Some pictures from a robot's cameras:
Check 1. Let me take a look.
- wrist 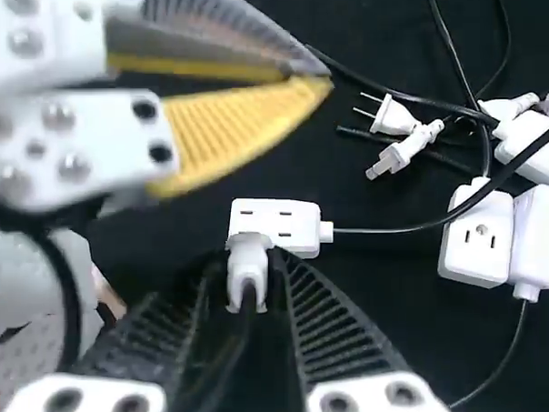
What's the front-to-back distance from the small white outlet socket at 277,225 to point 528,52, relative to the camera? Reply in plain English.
The depth of point 528,52 minus the depth of the small white outlet socket at 277,225 comes out to 4.7 centimetres.
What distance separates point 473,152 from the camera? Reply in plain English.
The distance between the lens and point 473,152 is 24.3 centimetres.
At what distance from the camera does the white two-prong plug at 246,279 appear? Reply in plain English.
The distance between the camera and the white two-prong plug at 246,279 comes out to 12.2 centimetres.
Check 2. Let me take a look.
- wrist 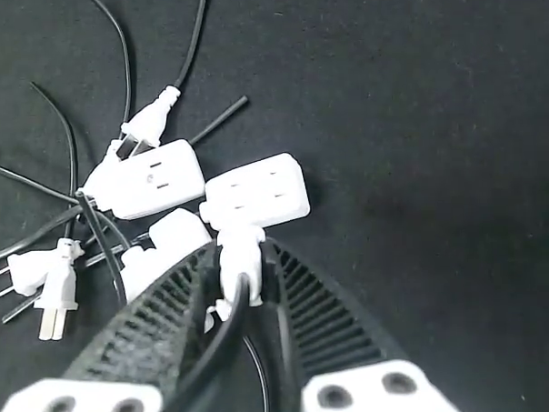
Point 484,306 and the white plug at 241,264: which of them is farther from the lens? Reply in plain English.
Between point 484,306 and the white plug at 241,264, the object deeper in the scene is point 484,306.
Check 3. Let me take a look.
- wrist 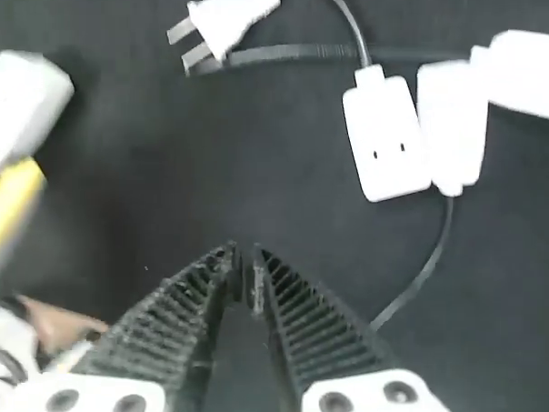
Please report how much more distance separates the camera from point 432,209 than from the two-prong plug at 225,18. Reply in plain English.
The difference in camera distance, point 432,209 minus the two-prong plug at 225,18, is 3.1 centimetres.
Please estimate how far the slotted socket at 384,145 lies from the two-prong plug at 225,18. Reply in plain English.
Between the slotted socket at 384,145 and the two-prong plug at 225,18, the distance is 9.0 centimetres.
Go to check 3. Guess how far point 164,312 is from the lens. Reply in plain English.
Point 164,312 appears at a camera distance of 9.9 centimetres.
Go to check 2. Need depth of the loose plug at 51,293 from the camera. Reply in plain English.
In camera coordinates, the loose plug at 51,293 has a depth of 21.2 centimetres.
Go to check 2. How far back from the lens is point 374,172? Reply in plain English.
The depth of point 374,172 is 21.0 centimetres.
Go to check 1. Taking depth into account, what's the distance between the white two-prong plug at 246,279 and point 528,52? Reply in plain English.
The Euclidean distance from the white two-prong plug at 246,279 to point 528,52 measures 24.9 centimetres.
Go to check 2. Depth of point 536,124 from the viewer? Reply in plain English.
Measured from the camera, point 536,124 is 19.9 centimetres away.
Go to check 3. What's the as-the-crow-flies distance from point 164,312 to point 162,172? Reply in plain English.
Between point 164,312 and point 162,172, the distance is 13.1 centimetres.
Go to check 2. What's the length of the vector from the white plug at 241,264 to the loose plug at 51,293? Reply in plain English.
Straight-line distance, the white plug at 241,264 to the loose plug at 51,293: 13.9 centimetres.
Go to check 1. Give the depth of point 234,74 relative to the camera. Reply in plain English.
The camera is separated from point 234,74 by 12.0 centimetres.
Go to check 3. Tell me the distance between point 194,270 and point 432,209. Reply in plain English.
In the real scene, point 194,270 and point 432,209 are separated by 14.2 centimetres, point to point.
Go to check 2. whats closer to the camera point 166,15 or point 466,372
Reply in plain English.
Between point 166,15 and point 466,372, the lens is nearest to point 466,372.
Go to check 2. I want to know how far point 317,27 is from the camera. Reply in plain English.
The estimated depth of point 317,27 from the camera is 24.1 centimetres.
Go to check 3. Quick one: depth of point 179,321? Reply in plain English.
Point 179,321 is at a depth of 9.6 centimetres.
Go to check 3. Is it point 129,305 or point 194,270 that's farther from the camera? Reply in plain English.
Checking point 129,305 against point 194,270, the farther from the camera turns out to be point 129,305.
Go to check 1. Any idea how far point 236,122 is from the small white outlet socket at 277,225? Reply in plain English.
Point 236,122 and the small white outlet socket at 277,225 sit about 11.1 centimetres from each other.
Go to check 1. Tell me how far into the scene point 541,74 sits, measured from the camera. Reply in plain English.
Along the camera's viewing axis, point 541,74 is 25.5 centimetres out.
